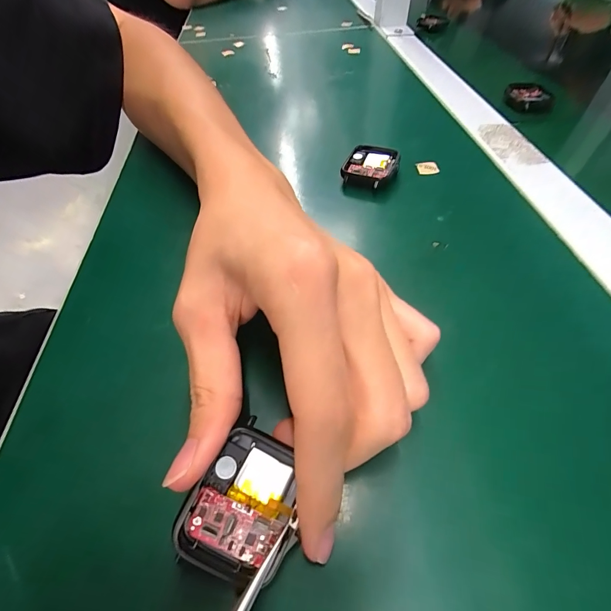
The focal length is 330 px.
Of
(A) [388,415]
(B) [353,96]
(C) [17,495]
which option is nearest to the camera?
(A) [388,415]

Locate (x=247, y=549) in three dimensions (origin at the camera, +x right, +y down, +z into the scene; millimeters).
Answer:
(-19, 81, 109)

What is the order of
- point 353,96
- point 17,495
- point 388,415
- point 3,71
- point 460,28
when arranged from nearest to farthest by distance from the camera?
point 388,415
point 17,495
point 3,71
point 353,96
point 460,28

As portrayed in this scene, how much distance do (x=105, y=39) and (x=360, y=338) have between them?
0.305 meters

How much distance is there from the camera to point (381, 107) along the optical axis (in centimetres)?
60.5

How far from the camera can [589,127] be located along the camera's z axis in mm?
641

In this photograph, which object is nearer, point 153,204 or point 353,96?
point 153,204

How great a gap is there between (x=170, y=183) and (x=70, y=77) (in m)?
0.090

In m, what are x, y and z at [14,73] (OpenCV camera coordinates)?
(-0.179, -0.143, 0.202)

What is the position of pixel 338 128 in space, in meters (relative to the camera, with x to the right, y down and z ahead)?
(0.088, -0.470, 0.870)

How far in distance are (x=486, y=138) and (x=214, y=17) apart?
59.9 cm

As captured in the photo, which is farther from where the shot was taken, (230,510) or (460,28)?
(460,28)

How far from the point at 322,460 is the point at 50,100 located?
0.952ft

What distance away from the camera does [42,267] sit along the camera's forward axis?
144.3cm

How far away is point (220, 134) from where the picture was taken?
0.188 metres

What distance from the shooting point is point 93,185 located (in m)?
1.402

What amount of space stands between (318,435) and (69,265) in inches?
68.45

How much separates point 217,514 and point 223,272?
3.36 inches

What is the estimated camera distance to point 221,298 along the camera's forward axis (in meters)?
0.129

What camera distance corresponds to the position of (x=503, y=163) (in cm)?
25.3

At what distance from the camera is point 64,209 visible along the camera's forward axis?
141.5cm

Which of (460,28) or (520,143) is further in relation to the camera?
(460,28)

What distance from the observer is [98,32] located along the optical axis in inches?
9.63
